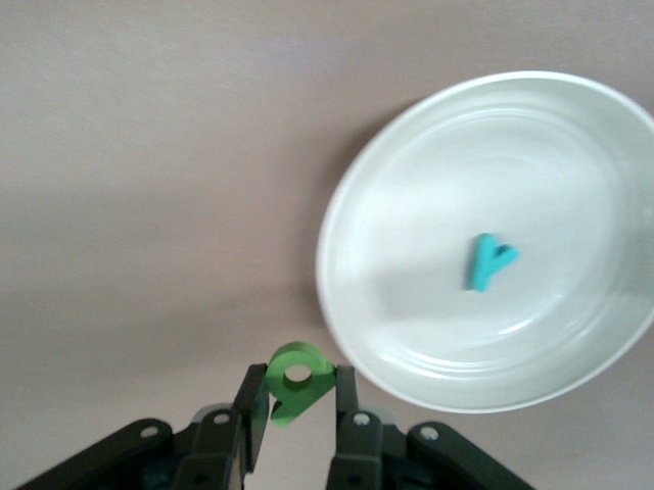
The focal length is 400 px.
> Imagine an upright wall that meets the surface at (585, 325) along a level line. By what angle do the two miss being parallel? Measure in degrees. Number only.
64
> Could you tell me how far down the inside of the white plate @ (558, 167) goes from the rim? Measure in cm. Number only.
2.0
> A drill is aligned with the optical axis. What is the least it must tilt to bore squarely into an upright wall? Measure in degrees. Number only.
71
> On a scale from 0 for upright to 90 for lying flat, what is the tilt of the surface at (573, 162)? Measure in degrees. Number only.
77
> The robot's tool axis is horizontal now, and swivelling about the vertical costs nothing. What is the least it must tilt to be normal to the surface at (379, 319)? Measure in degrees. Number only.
73
